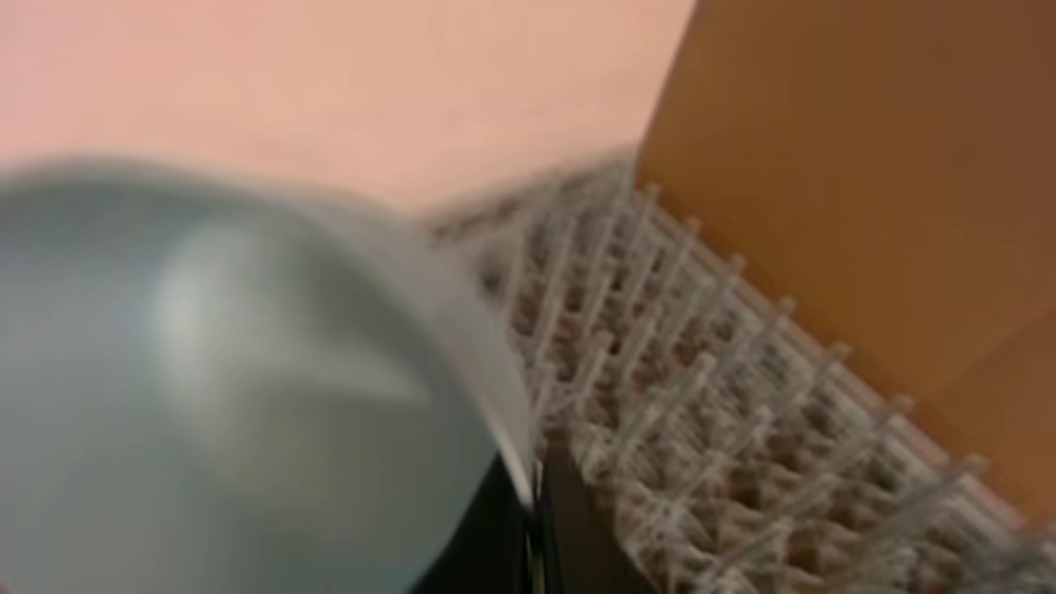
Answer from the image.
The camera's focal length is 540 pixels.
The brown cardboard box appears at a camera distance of 18 in.
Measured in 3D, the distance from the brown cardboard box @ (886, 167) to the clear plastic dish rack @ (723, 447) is 11 in.
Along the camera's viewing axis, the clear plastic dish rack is 17 in out.
